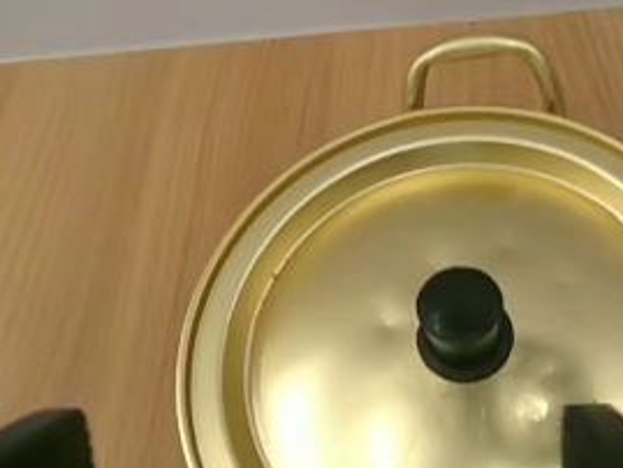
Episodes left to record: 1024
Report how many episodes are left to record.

There are 1024 episodes left to record.

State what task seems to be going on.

The gripper seems to be getting ready to grasp something on the cookware, possibly to lift its cover.

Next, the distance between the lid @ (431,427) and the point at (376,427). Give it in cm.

1.6 cm

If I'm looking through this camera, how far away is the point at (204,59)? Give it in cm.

45.2 cm

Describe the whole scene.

A shiny gold-coloured pot with a matching lid sits on a light wooden surface. The lid has a black knob on top, and a looped metal handle sticks out from the far side of the pot. Dark gripper tips show at the lower left and right edges, and a pale grey strip runs along the top.

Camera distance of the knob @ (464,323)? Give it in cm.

24.0 cm

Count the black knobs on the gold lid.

There is one black knob on the lid.

